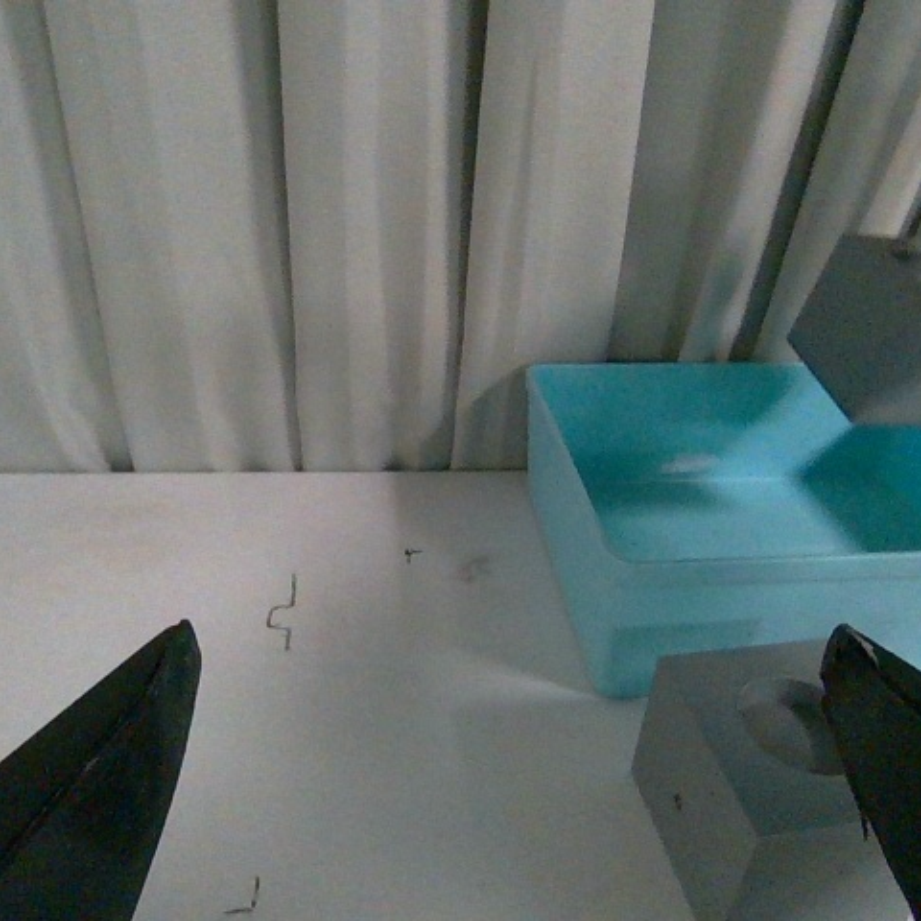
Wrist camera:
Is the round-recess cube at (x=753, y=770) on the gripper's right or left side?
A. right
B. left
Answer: A.
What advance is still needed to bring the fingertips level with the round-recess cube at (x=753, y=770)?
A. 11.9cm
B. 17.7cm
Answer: A.
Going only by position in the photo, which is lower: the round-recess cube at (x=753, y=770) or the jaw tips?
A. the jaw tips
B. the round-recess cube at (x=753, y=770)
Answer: B.
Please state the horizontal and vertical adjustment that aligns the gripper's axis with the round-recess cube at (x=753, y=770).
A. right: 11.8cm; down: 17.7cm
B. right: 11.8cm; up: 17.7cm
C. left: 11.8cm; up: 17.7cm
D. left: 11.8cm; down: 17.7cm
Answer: A.
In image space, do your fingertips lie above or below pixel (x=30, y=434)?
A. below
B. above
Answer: A.
